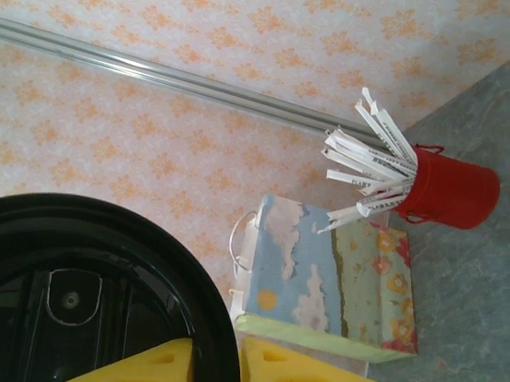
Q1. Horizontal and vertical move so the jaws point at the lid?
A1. I'd say 1.9 in left and 0.4 in up.

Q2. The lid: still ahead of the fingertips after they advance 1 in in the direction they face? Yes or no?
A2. no

